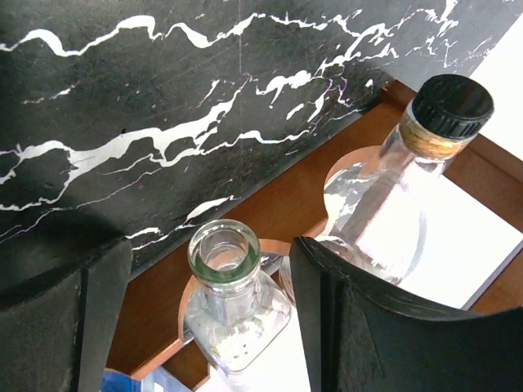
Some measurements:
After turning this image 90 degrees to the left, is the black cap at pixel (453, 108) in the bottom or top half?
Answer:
Top
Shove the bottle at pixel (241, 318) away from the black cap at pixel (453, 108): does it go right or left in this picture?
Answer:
Left
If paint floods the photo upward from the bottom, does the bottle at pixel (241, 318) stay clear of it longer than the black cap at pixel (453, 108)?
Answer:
No
